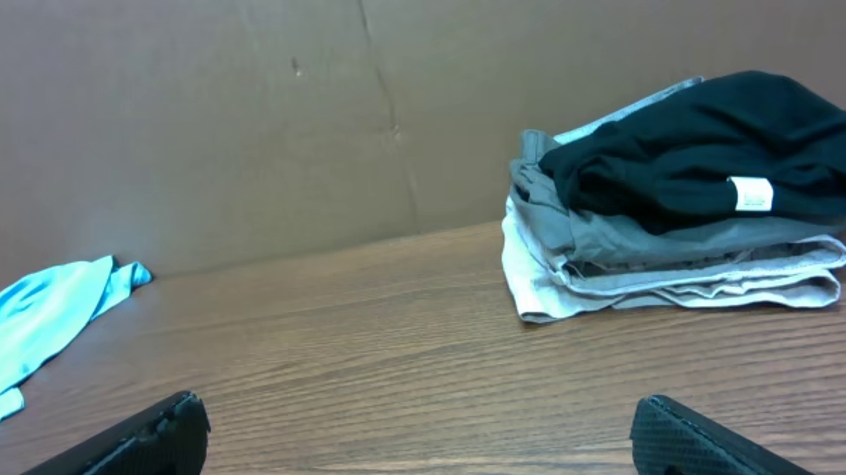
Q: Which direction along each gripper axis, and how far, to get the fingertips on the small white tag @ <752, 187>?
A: right by 0.262 meters, down by 0.032 meters, forward by 0.277 meters
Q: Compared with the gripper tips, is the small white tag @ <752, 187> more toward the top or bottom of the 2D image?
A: top
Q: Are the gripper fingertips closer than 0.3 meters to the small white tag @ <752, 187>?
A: nope
